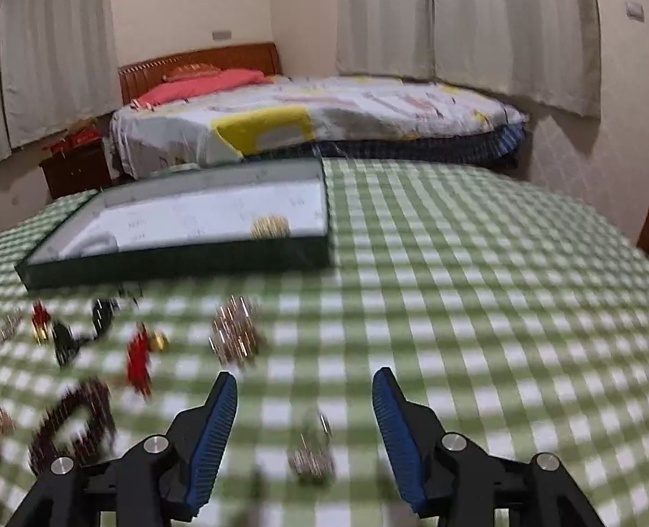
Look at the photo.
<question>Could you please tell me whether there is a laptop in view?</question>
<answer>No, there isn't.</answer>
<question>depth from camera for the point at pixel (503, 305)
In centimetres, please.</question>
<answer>Estimated at 22 cm.</answer>
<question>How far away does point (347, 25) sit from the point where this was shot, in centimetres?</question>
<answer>Estimated at 179 cm.</answer>
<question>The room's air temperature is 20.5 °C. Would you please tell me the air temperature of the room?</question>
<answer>20.5 °C</answer>
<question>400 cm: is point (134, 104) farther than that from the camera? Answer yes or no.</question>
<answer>no</answer>
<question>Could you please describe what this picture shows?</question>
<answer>A black two-fingered gripper with blue pads is held over a green and white checked cloth scattered with small shiny and dark items beside a shallow open box, with a bed and curtains in the background.</answer>
